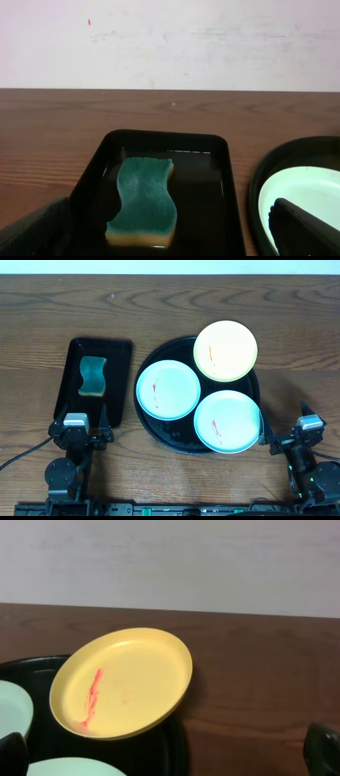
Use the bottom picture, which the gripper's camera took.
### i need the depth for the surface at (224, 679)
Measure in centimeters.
41.0 centimeters

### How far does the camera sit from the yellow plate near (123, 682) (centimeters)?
36.4 centimeters

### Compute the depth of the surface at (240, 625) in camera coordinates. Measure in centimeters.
55.9 centimeters

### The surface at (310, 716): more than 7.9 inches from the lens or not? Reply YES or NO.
YES

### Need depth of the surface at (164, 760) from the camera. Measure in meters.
0.281 meters

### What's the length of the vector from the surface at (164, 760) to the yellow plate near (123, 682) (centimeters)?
12.1 centimeters

